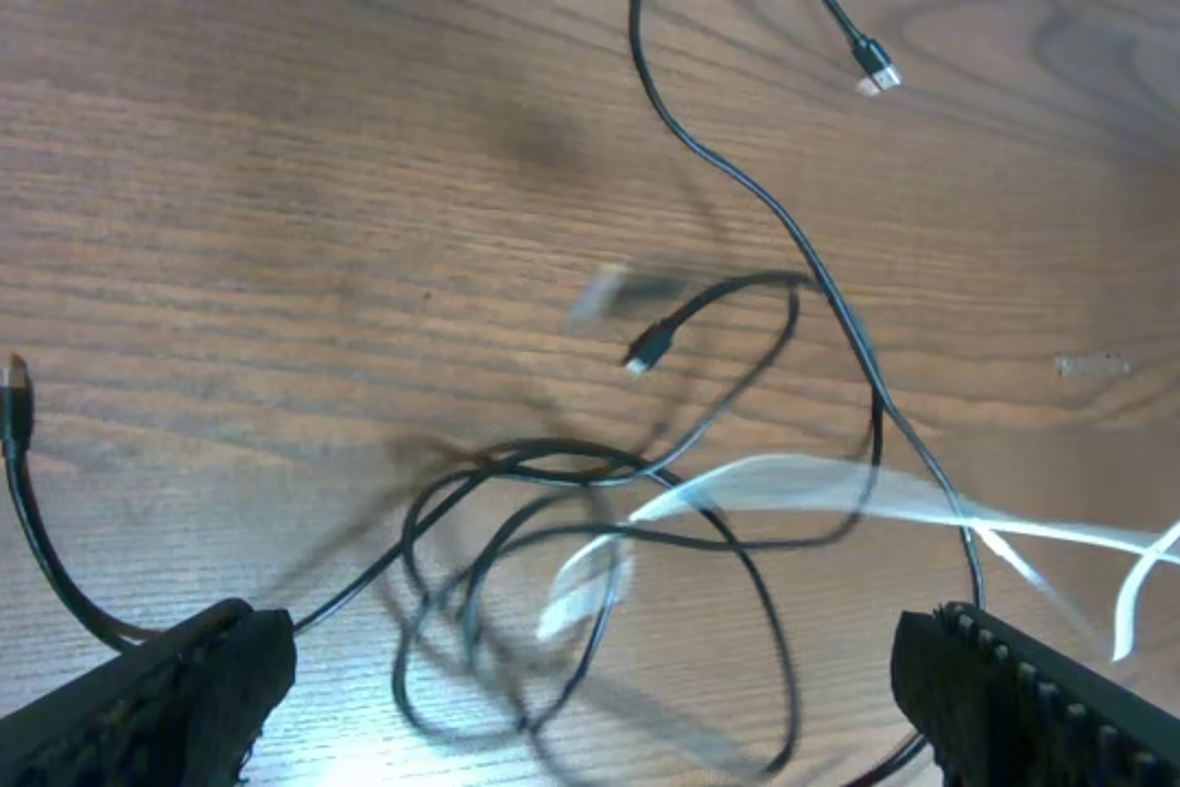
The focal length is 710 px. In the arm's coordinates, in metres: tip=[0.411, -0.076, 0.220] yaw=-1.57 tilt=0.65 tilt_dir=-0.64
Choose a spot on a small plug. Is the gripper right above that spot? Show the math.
Small plug: at (647, 348)
Spot straight below the gripper: (373, 495)
Offset right in the picture: about 0.129 m
Offset up in the picture: about 0.069 m
Picture right, in the arm's axes = (cos(yaw), sin(yaw)) = (cos(-1.57), sin(-1.57)) = (0.001, -1.000)
Picture up, in the arm's axes = (-sin(yaw), cos(yaw)) = (1.000, 0.001)
Move = offset right * picture right + offset up * picture up = 0.129 * (0.001, -1.000) + 0.069 * (1.000, 0.001) = (0.069, -0.129) m
Goal = tip + move = (0.411, -0.076) + (0.069, -0.129) = (0.480, -0.205) m
Length of the move = sqrt(0.069^2 + (-0.129)^2) = 0.146 m
Lined up (within 0.02 m)? 0.146 >= 0.02, so no
